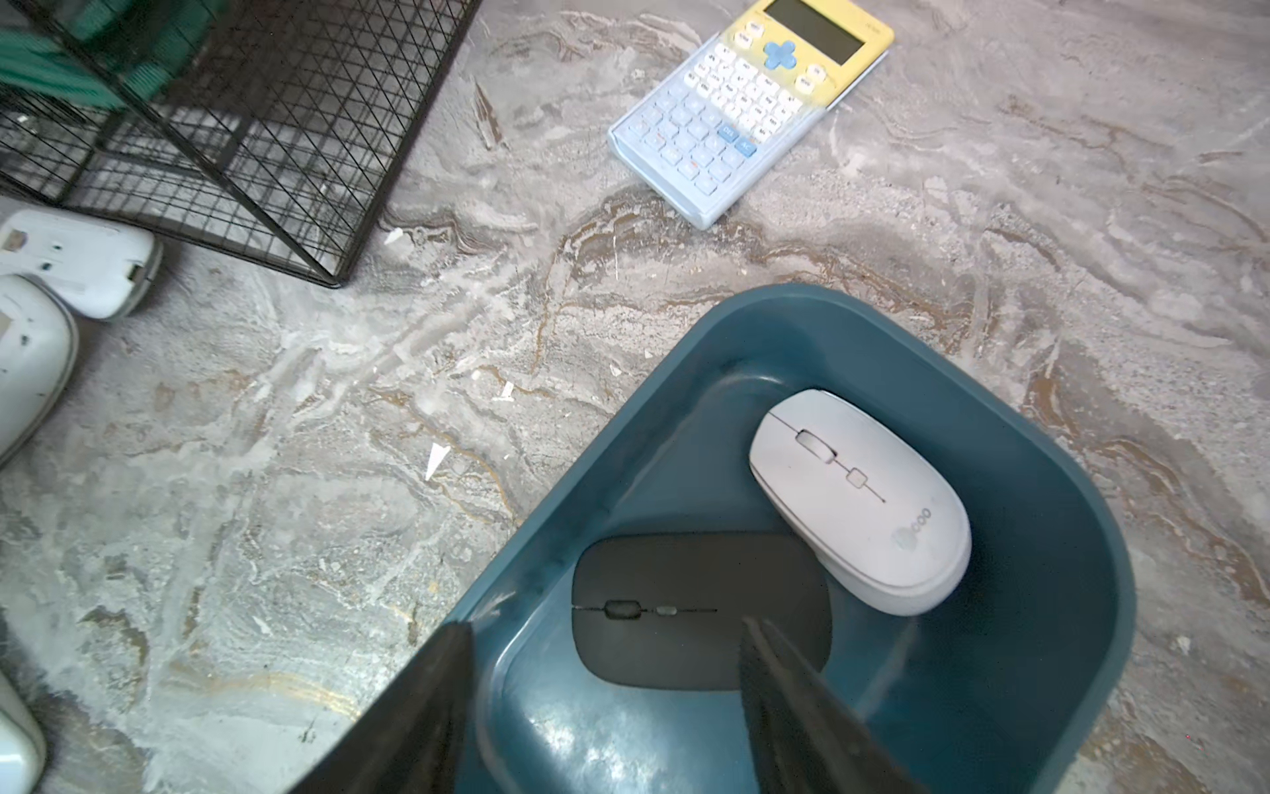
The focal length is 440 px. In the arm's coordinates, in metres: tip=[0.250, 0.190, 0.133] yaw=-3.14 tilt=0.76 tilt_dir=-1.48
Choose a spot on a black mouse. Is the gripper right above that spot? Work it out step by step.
Black mouse: pixel (686, 603)
Going straight down, the gripper lands at: (632, 592)
Error right in the image ≈ 0.022 m
Error up in the image ≈ -0.004 m
Image right, in the arm's axes = (cos(yaw), sin(yaw)) = (cos(-3.14), sin(-3.14)) = (-1.000, -0.002)
Image up, in the arm's axes = (-sin(yaw), cos(yaw)) = (0.002, -1.000)
Move = error right × image right + error up × image up = 0.022 × (-1.000, -0.002) + (-0.004) × (0.002, -1.000) = (-0.022, 0.004) m
New position = tip + move = (0.250, 0.190) + (-0.022, 0.004) = (0.228, 0.194) m
Distance to move = √((-0.022)² + 0.004²) = 0.022 m
Lined up (within 0.02 m)? 0.022 ≥ 0.02, so no
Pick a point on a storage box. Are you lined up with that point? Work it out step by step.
Storage box: pixel (1043, 441)
Going straight down, the gripper lands at: (632, 592)
Error right in the image ≈ 0.144 m
Error up in the image ≈ 0.051 m
Image right, in the arm's axes = (cos(yaw), sin(yaw)) = (cos(-3.14), sin(-3.14)) = (-1.000, -0.002)
Image up, in the arm's axes = (-sin(yaw), cos(yaw)) = (0.002, -1.000)
Move = error right × image right + error up × image up = 0.144 × (-1.000, -0.002) + 0.051 × (0.002, -1.000) = (-0.144, -0.051) m
New position = tip + move = (0.250, 0.190) + (-0.144, -0.051) = (0.106, 0.139) m
Distance to move = √((-0.144)² + (-0.051)²) = 0.153 m
Lined up (within 0.02 m)? 0.153 ≥ 0.02, so no
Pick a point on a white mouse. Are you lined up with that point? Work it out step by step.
White mouse: pixel (858, 501)
Going straight down, the gripper lands at: (632, 592)
Error right in the image ≈ 0.096 m
Error up in the image ≈ 0.035 m
Image right, in the arm's axes = (cos(yaw), sin(yaw)) = (cos(-3.14), sin(-3.14)) = (-1.000, -0.002)
Image up, in the arm's axes = (-sin(yaw), cos(yaw)) = (0.002, -1.000)
Move = error right × image right + error up × image up = 0.096 × (-1.000, -0.002) + 0.035 × (0.002, -1.000) = (-0.096, -0.035) m
New position = tip + move = (0.250, 0.190) + (-0.096, -0.035) = (0.154, 0.155) m
Distance to move = √((-0.096)² + (-0.035)²) = 0.102 m
Lined up (within 0.02 m)? 0.102 ≥ 0.02, so no
